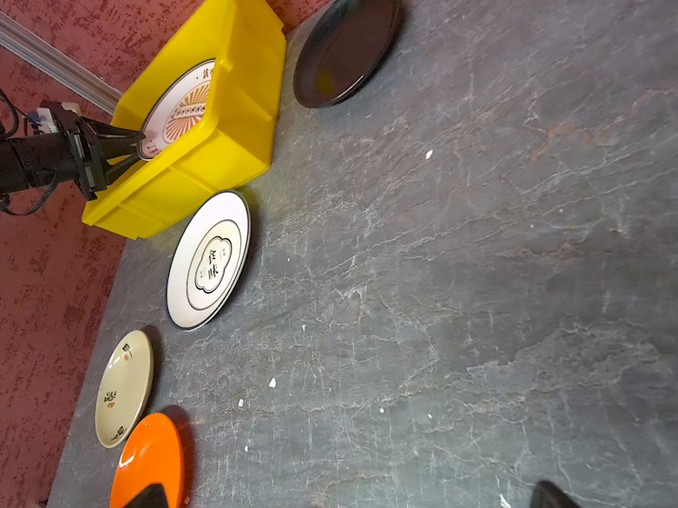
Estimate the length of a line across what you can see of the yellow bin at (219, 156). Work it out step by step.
Actual size ≈ 39.7 cm
Edges: (111, 230), (281, 31)
Size in pixels = √((281 - 111)² + (230 - 31)²) = 262 px
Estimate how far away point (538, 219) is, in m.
0.241
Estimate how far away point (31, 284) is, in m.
0.658
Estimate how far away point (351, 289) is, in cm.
32.6
